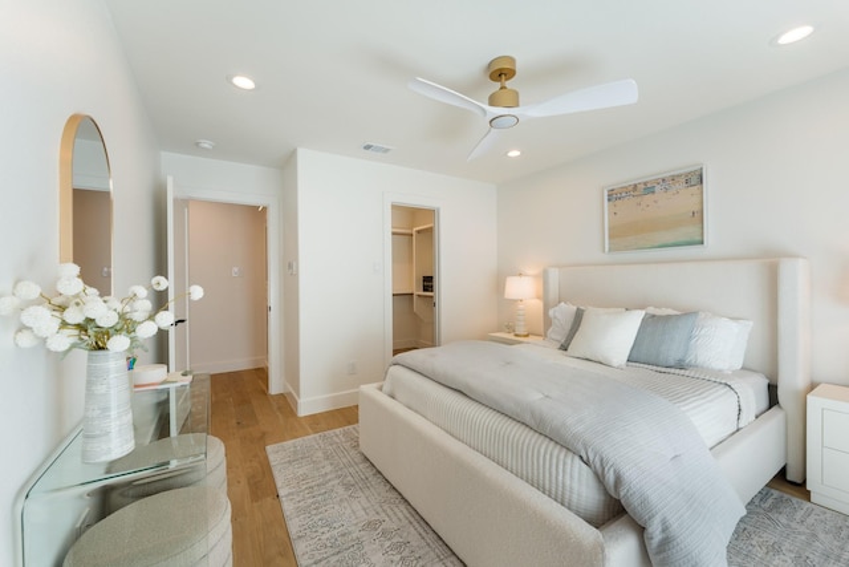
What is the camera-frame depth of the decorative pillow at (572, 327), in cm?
291.0
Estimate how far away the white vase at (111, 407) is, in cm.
97.3
